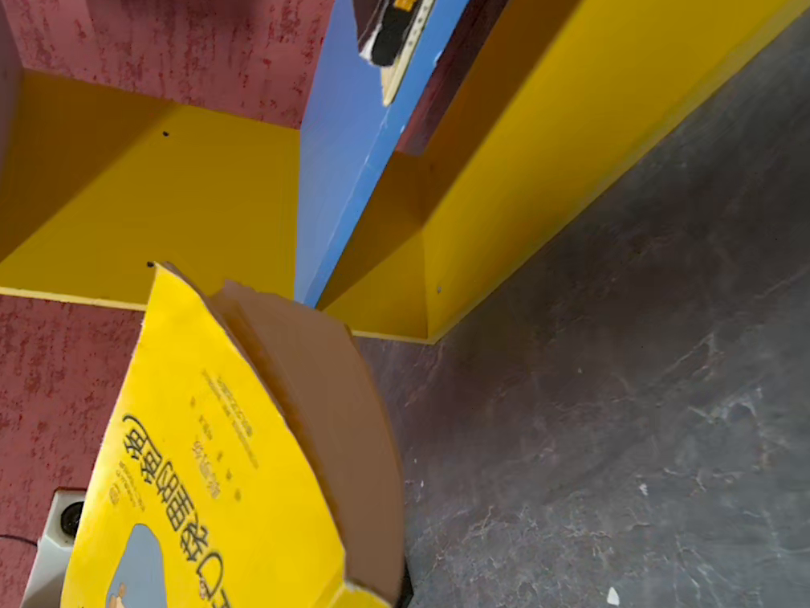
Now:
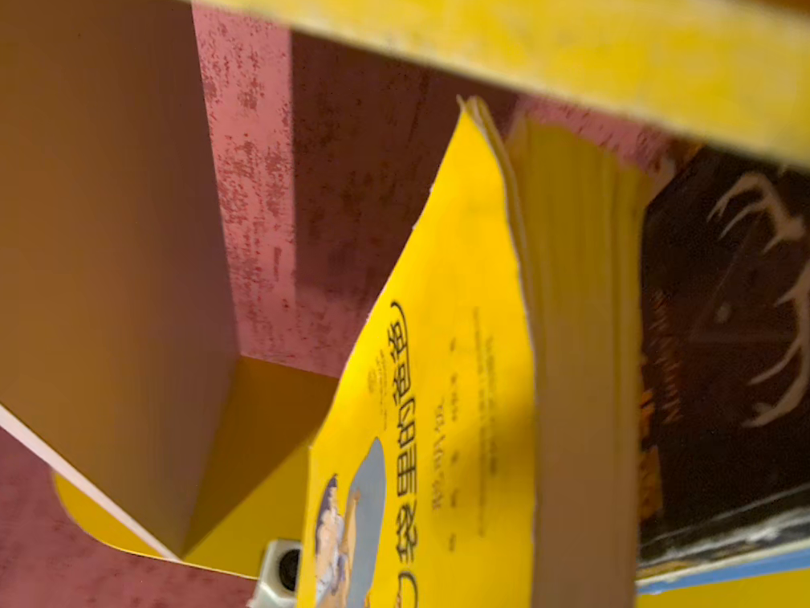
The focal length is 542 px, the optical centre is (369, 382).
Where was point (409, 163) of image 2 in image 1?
out of view
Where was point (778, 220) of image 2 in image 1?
out of view
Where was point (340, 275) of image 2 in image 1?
out of view
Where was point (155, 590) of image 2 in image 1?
out of view
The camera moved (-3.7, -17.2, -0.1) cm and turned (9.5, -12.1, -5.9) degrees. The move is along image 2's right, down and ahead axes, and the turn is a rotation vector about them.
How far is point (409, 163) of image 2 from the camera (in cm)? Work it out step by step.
In image 1: out of view, so can't triangulate
Estimated depth ≈ 43.0 cm
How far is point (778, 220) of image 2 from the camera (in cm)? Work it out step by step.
In image 1: out of view, so can't triangulate
Estimated depth ≈ 17.1 cm
